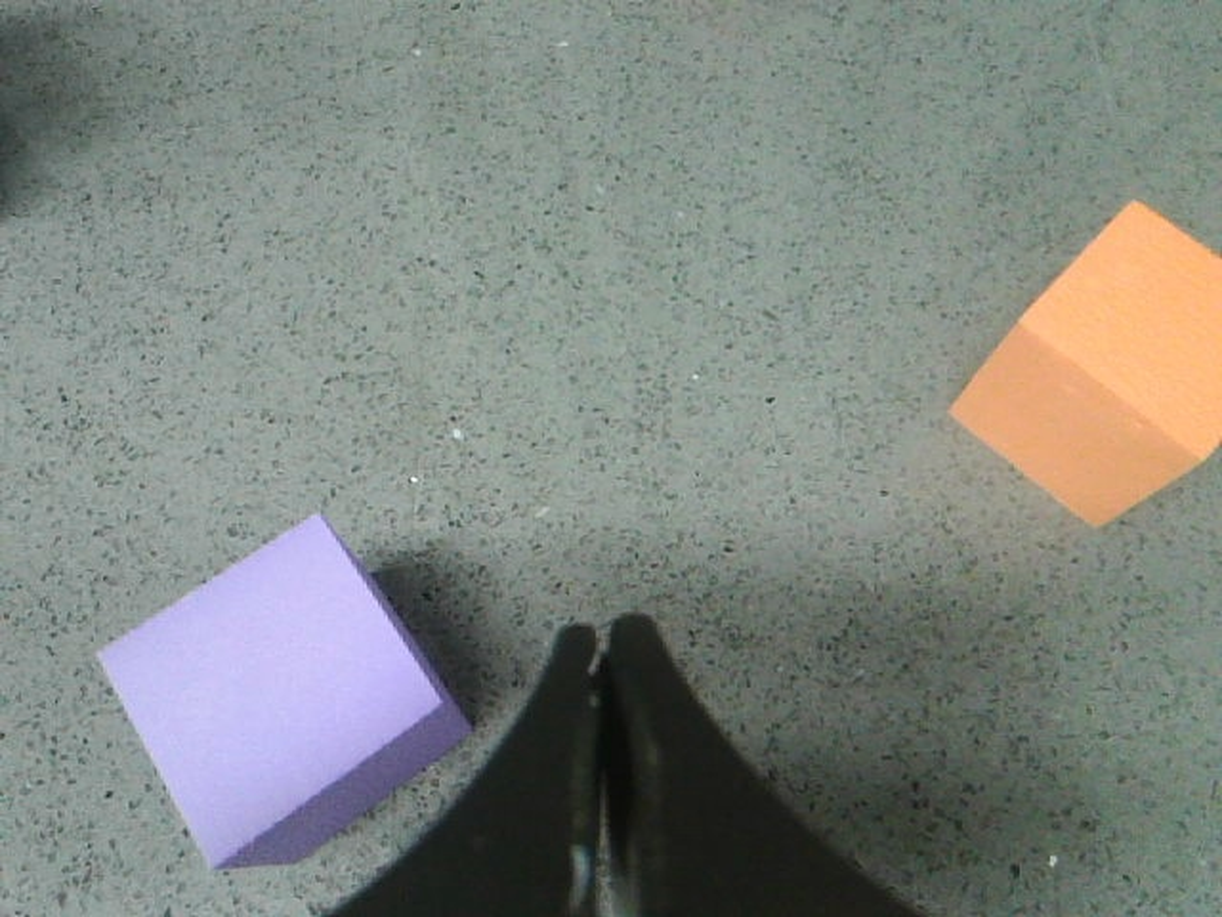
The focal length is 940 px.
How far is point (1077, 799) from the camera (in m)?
0.275
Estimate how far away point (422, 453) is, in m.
0.314
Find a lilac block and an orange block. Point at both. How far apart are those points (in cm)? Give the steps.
Lilac block: pixel (281, 698), depth ≈ 22.4 cm
Orange block: pixel (1096, 396), depth ≈ 26.3 cm
Gap across the image ≈ 22.5 cm
Depth gap = 26.3 - 22.4 = 3.9 cm
Total distance = √(gap across the image² + depth gap²) = √(22.5² + 3.9²) = 22.8 cm
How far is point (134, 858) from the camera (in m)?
0.266
